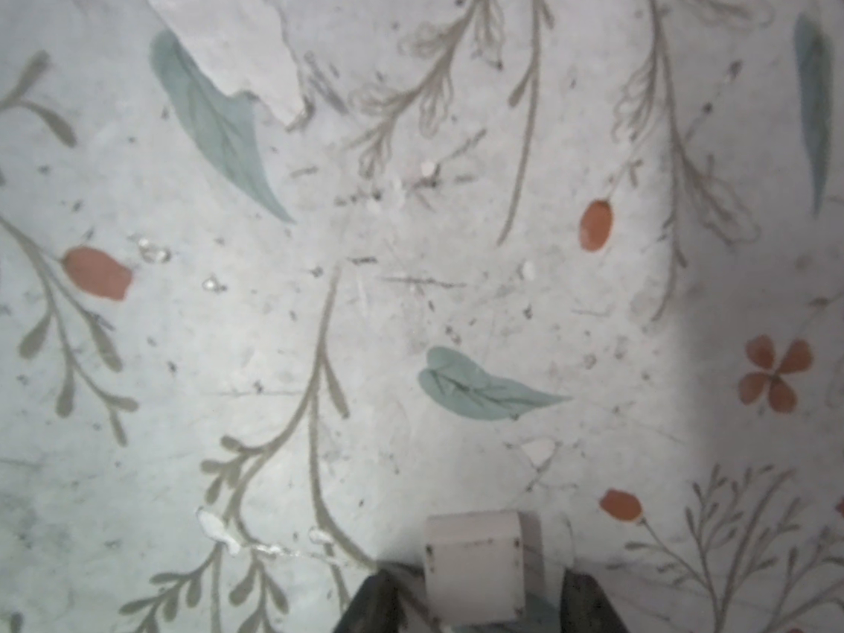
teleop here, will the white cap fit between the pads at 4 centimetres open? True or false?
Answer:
True.
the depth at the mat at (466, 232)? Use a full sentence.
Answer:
The range from the camera to the mat is 8.5 centimetres.
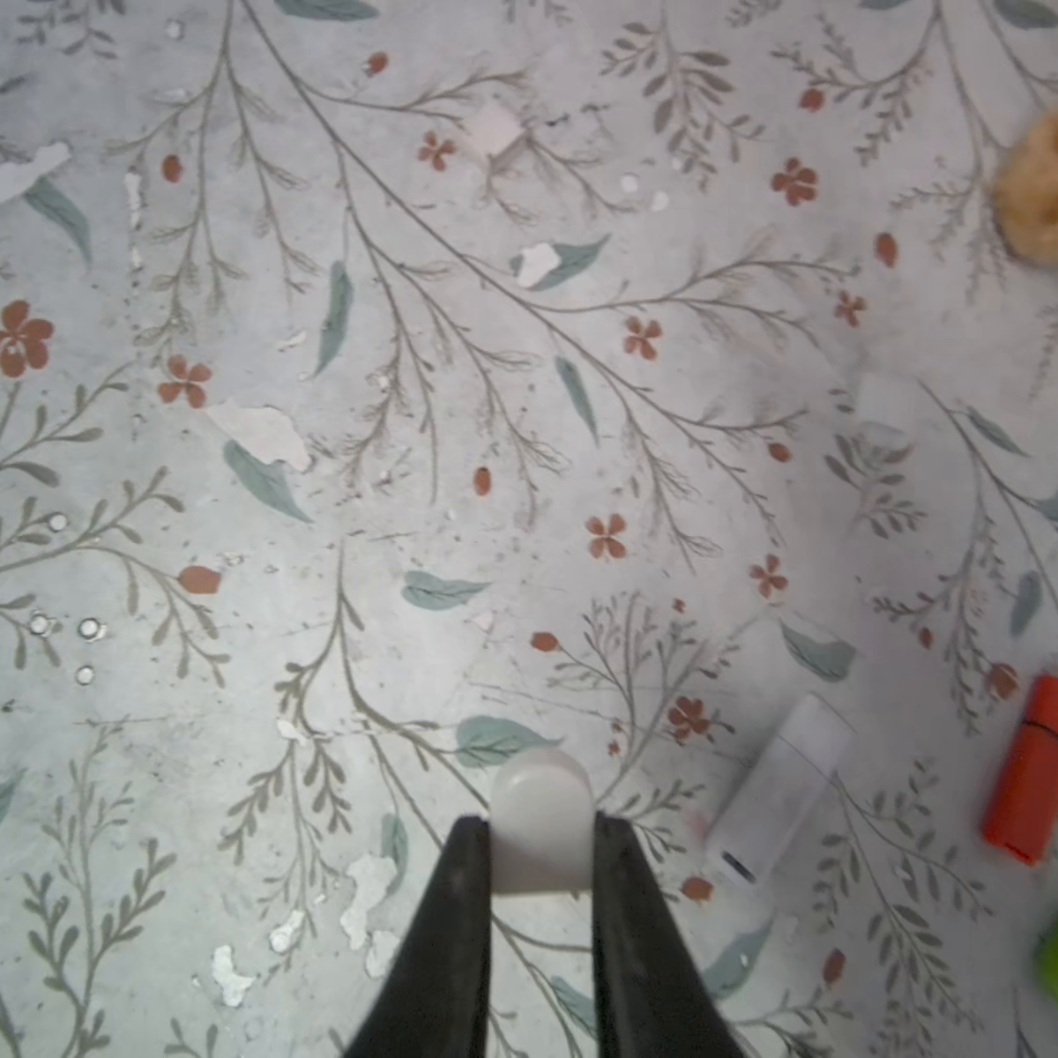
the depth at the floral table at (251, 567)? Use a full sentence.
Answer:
The range from the camera to the floral table is 17.1 centimetres.
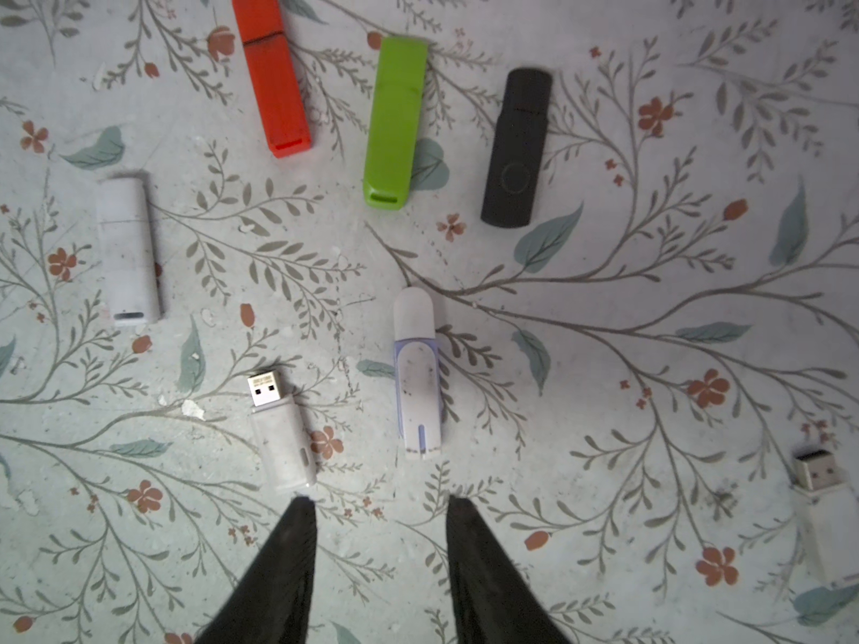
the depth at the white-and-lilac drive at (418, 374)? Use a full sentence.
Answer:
The range from the camera to the white-and-lilac drive at (418, 374) is 14.7 centimetres.
